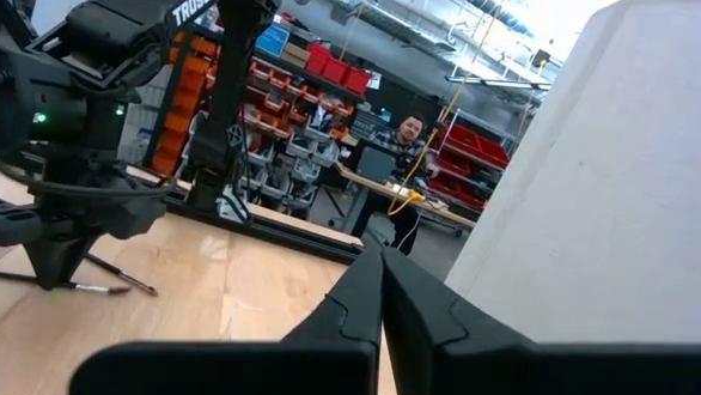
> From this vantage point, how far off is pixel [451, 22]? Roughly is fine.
4.3 metres
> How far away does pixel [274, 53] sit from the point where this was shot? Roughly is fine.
2.1 metres
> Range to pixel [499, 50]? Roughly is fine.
4.3 metres
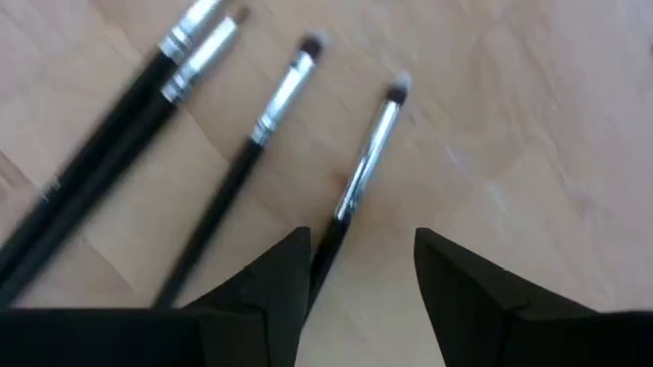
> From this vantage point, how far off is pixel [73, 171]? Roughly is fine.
0.1 metres
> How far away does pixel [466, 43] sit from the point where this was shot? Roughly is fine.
0.1 metres
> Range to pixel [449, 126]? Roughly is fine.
0.1 metres
